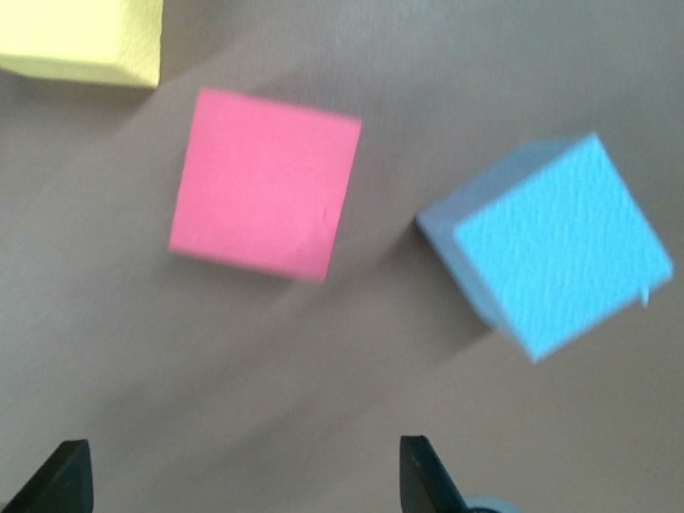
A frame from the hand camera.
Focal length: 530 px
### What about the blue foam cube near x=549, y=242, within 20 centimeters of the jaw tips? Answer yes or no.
Yes

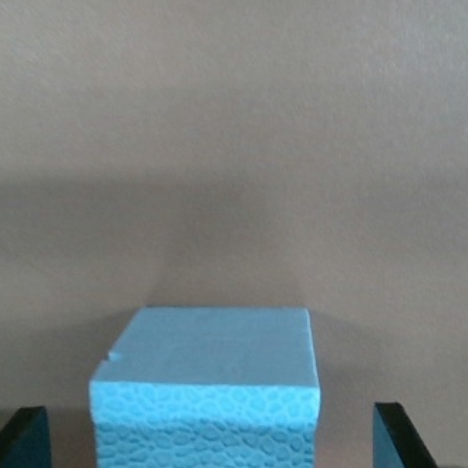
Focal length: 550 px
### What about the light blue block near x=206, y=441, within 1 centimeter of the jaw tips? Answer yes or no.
No

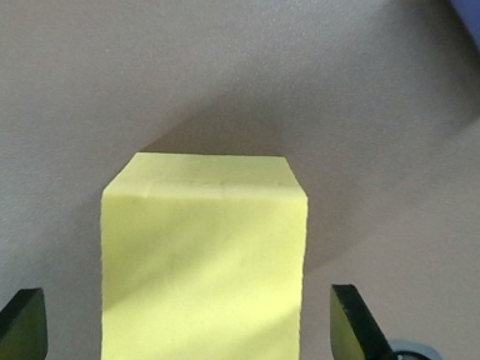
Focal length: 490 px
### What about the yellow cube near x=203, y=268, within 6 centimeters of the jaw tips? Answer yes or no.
Yes

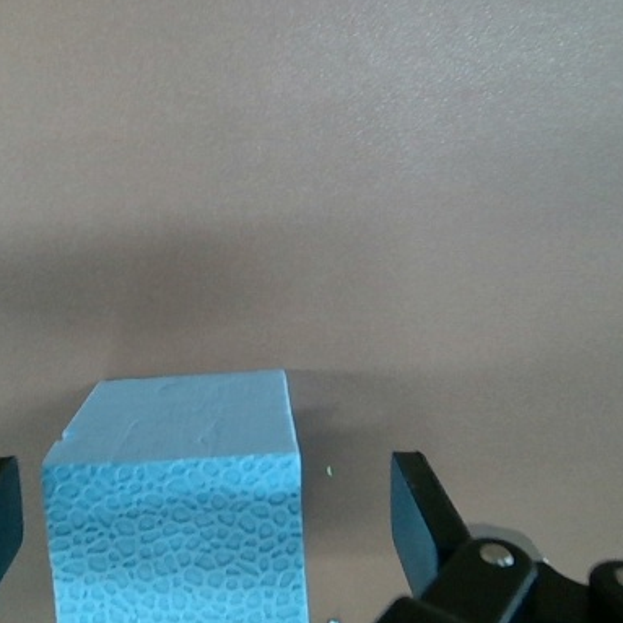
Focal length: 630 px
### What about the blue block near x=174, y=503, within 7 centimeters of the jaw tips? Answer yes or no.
Yes

